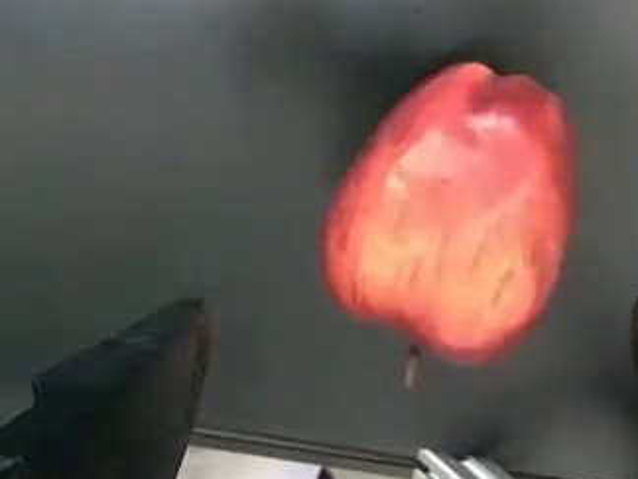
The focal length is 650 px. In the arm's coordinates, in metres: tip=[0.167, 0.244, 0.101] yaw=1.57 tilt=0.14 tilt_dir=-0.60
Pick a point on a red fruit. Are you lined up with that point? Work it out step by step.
Red fruit: pixel (451, 209)
Where the gripper would land: (437, 216)
Error right in the picture ≈ 0.004 m
Error up in the picture ≈ 0.001 m
Picture right, in the arm's axes = (cos(yaw), sin(yaw)) = (cos(1.57), sin(1.57)) = (0.001, 1.000)
Picture up, in the arm's axes = (-sin(yaw), cos(yaw)) = (-1.000, 0.001)
Move = error right * picture right + error up * picture up = 0.004 * (0.001, 1.000) + 0.001 * (-1.000, 0.001) = (-0.001, 0.004) m
New position = tip + move = (0.167, 0.244) + (-0.001, 0.004) = (0.166, 0.248) m
Length of the move = sqrt((-0.001)^2 + 0.004^2) = 0.004 m
Lined up (within 0.02 m)? 0.004 < 0.02, so yes
